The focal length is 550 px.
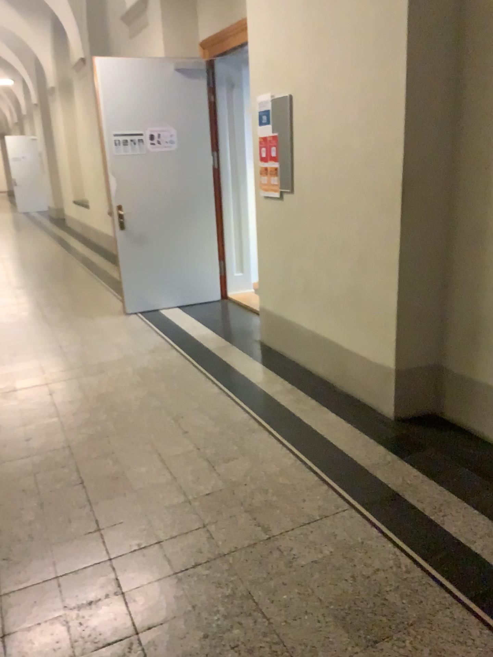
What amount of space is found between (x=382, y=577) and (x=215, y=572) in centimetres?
61

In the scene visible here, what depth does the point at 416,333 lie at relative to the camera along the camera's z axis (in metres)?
3.00

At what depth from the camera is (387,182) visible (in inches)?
111

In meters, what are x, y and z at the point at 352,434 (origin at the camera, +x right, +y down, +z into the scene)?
(0.58, 0.61, 2.98)

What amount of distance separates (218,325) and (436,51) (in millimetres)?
2908

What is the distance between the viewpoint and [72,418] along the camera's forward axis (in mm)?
3311

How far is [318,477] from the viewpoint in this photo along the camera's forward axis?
260 centimetres

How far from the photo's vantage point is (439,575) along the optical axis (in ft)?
6.48

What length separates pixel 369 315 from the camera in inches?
125

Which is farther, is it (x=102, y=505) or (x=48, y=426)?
(x=48, y=426)

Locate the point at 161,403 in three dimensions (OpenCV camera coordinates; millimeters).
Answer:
(-529, 516, 3473)

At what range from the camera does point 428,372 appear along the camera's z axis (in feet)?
10.2

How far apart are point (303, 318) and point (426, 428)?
1.21 metres

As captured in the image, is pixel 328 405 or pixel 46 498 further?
pixel 328 405

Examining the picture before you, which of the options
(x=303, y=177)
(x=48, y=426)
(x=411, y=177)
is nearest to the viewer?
(x=411, y=177)

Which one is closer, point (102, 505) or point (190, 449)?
point (102, 505)

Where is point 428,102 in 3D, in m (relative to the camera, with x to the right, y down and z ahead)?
(0.89, -1.06, 2.67)

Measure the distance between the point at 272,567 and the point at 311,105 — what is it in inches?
103

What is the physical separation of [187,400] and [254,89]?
2258 mm

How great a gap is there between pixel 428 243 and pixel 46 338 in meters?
3.34

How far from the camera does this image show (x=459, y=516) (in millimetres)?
2283

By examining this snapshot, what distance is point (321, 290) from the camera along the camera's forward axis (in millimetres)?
3605

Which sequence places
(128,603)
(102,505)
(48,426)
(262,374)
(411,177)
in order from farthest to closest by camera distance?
1. (262,374)
2. (48,426)
3. (411,177)
4. (102,505)
5. (128,603)
